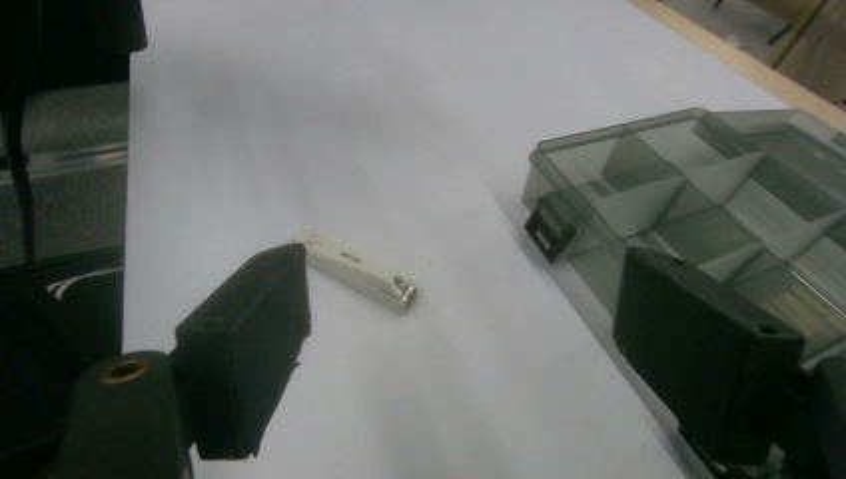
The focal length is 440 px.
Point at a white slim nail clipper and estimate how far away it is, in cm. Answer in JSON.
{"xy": [354, 268], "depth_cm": 20.9}
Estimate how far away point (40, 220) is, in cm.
101.5
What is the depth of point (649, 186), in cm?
21.3
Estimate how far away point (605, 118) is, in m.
0.329
